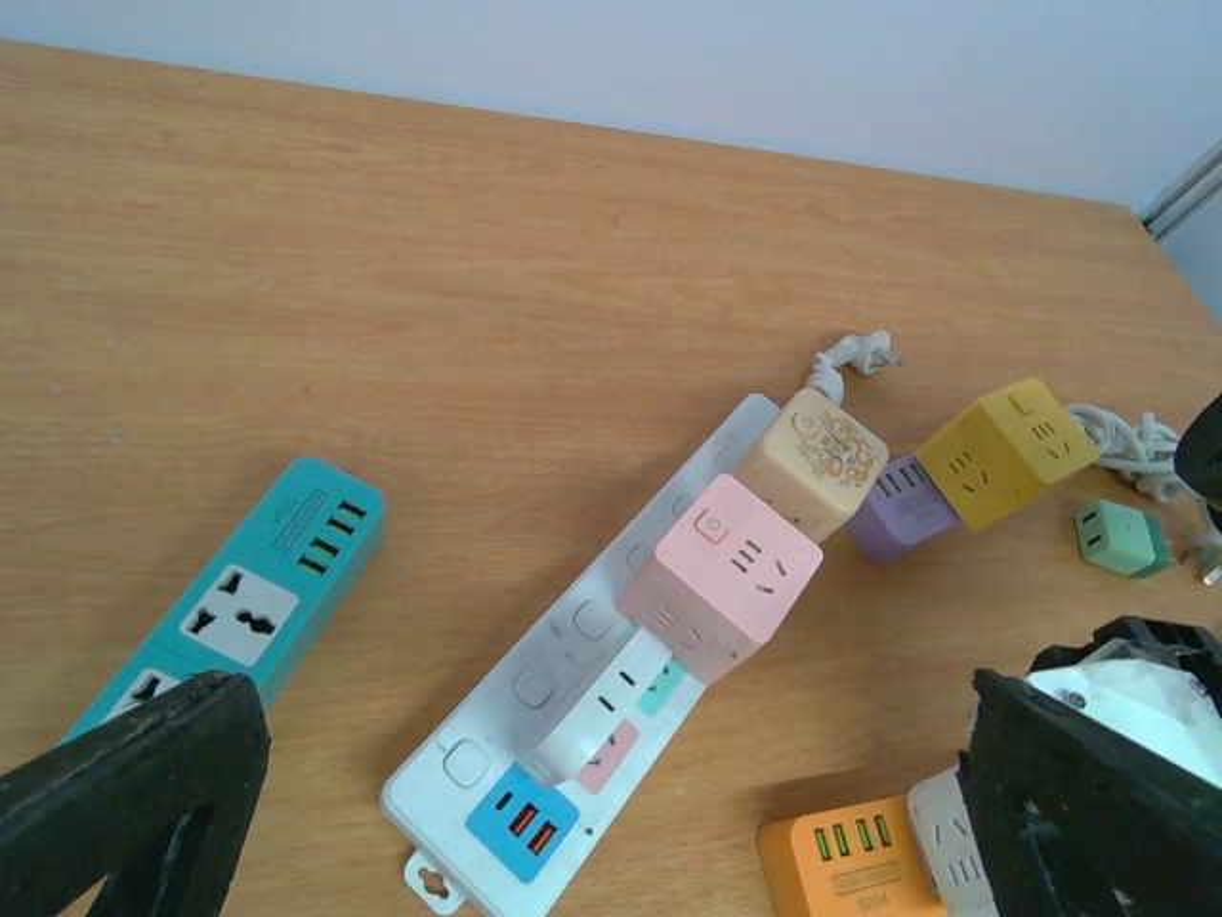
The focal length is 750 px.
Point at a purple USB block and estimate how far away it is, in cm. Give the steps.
Position in the image: (905, 511)
Edge pixels: (855, 539), (935, 486)
Apparent size = √((935 − 855)² + (539 − 486)²) = 96 px
Actual size ≈ 5.8 cm
Distance from the camera = focal length × actual size / apparent size = 750 × 5.8 / 96 = 45.3 cm
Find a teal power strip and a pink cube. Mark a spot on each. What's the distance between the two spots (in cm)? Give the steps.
Teal power strip: pixel (264, 597), depth ≈ 30.8 cm
Pink cube: pixel (722, 577), depth ≈ 30.5 cm
Difference in the image plane ≈ 18.9 cm
Depth difference = 30.8 − 30.5 = 0.3 cm
Distance = √(difference in the image plane² + depth difference²) = √(18.9² + 0.3²) = 18.9 cm
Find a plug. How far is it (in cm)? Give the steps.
Position in the image: (816, 463)
Edge pixels: (770, 430), (860, 501)
Apparent size = √((860 − 770)² + (501 − 430)²) = 115 px
Actual size ≈ 5.3 cm
Distance from the camera = focal length × actual size / apparent size = 750 × 5.3 / 115 = 34.6 cm
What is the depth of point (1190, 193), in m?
0.775
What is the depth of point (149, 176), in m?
0.449
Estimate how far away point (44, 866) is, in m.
0.061
